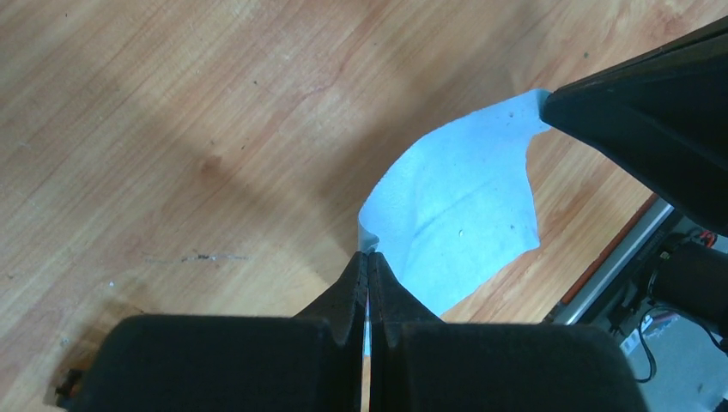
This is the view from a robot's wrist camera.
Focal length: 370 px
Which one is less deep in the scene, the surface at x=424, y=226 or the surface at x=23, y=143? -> That's the surface at x=23, y=143.
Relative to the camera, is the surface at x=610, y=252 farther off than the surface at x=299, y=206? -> yes
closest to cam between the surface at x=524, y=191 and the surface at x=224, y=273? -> Pretty sure it's the surface at x=224, y=273.
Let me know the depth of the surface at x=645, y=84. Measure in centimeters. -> The camera is 12.5 centimeters from the surface at x=645, y=84.
